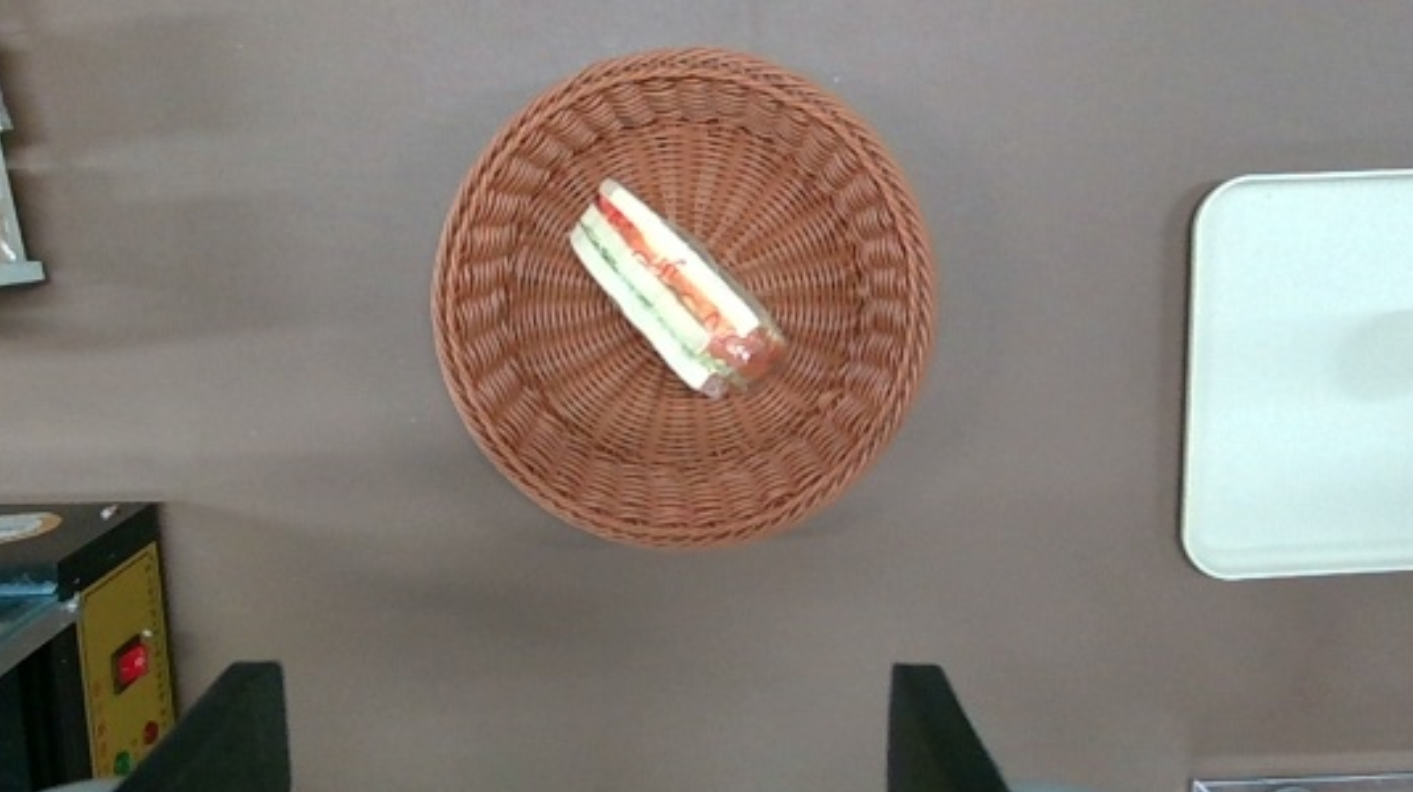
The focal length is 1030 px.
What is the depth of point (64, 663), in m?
0.54
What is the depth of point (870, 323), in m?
0.59
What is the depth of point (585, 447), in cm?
61.4
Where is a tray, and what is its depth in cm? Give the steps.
Position in the image: (1316, 455)
Opposite edges: (1344, 172), (1344, 574)
Apparent span = 574 - 172 = 402 px
Real span ~ 25.6 cm
Depth = focal length * real span / apparent span = 1030 * 25.6 / 402 = 65.6 cm
